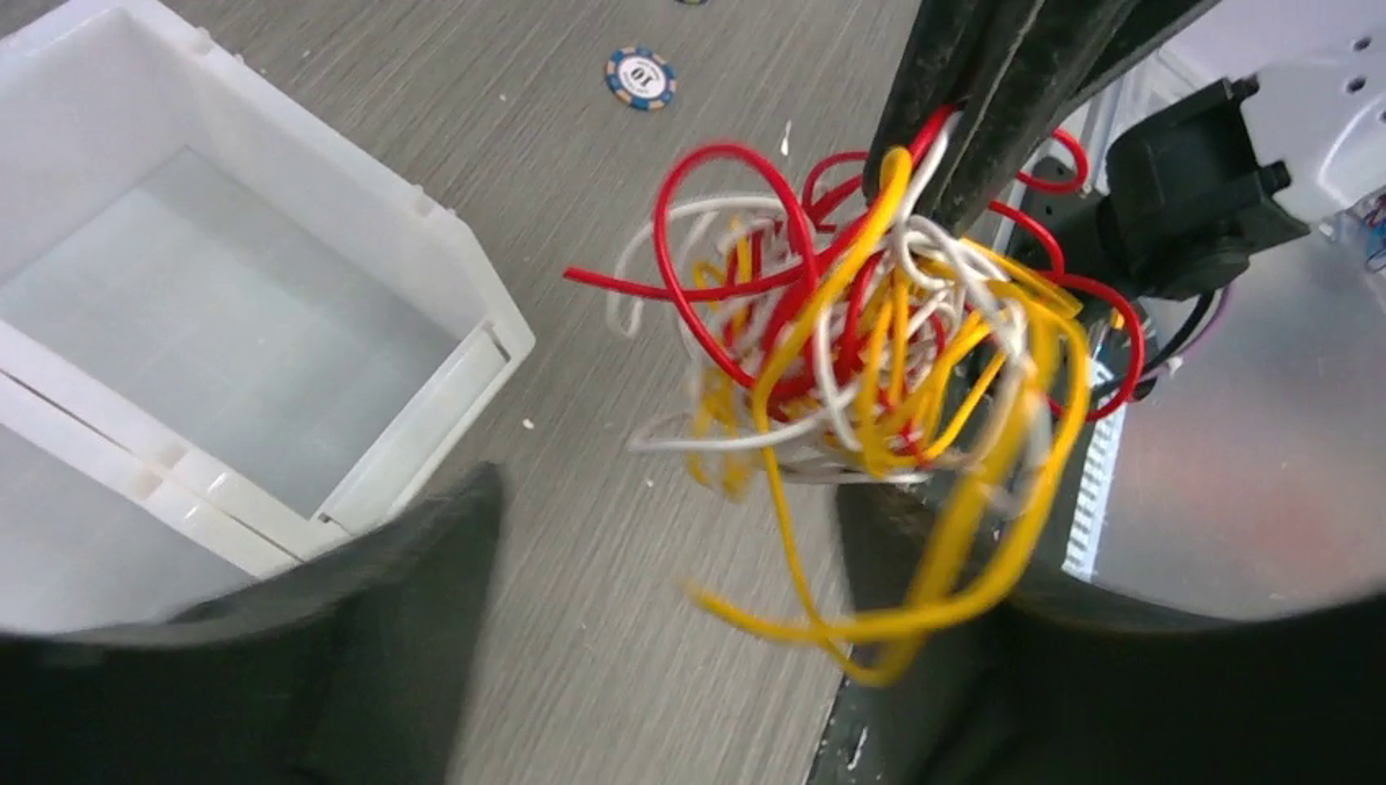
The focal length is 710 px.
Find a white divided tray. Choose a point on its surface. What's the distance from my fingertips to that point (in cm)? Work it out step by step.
Where the fingertips would meet: at (677, 481), depth ≈ 14.9 cm
White divided tray: at (267, 334), depth ≈ 29.1 cm
Ahead = object depth − fingertip depth = 29.1 − 14.9 = 14.2 cm
Right of the fingertips ≈ -17.3 cm
Down from the fingertips ≈ -4.3 cm
Distance = √(ahead² + right² + down²) = √(14.2² + (-17.3)² + (-4.3)²) = 22.8 cm
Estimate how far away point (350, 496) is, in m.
0.246
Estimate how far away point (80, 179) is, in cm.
26.1
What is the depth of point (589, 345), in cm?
34.2
